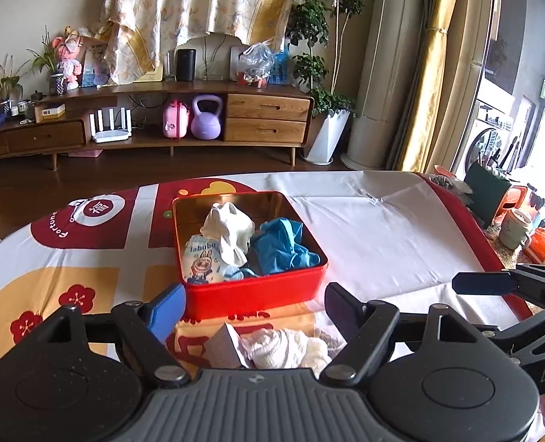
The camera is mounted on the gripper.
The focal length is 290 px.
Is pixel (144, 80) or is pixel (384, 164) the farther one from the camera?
Pixel (384, 164).
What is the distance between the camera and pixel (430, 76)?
1.42m.
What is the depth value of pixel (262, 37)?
1.53m.
